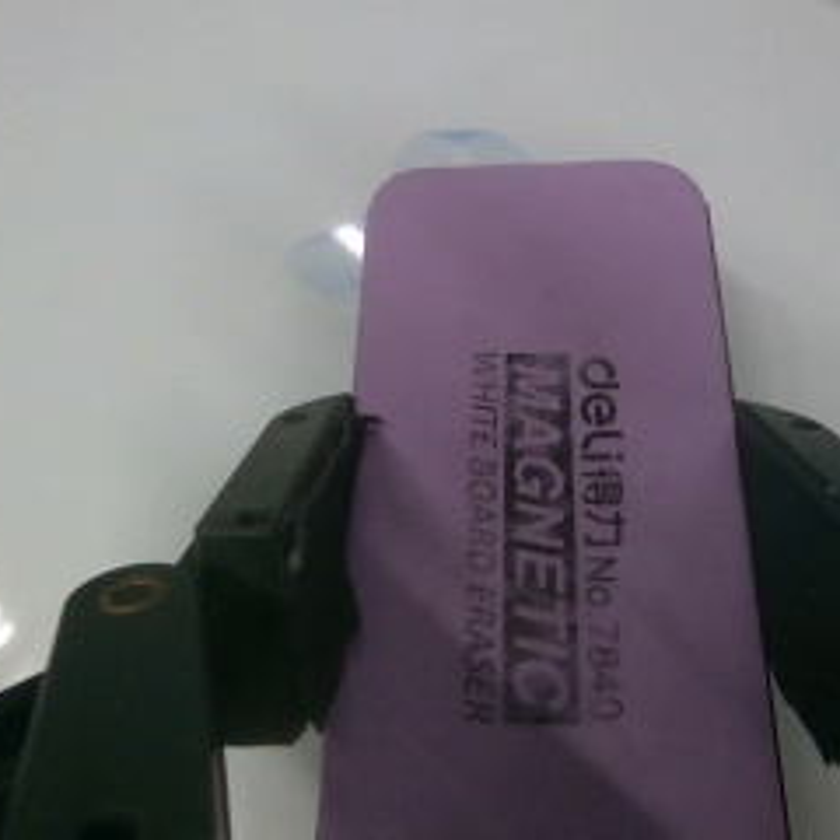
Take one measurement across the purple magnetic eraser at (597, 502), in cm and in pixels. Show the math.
Real span: about 4.2 cm
Endpoints: (355, 502), (740, 502)
Apparent span = 740 - 355 = 385 px
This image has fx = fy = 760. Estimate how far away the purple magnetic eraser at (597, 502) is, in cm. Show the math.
Distance = focal length * real span / apparent span = 760 * 4.2 / 385 = 8.3 cm
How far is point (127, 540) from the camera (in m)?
0.125
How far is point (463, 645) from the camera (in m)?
0.079
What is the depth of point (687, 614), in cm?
7.9
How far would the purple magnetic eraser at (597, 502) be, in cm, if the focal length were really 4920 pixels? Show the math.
Distance = focal length * real span / apparent span = 4920 * 4.2 / 385 = 53.7 cm
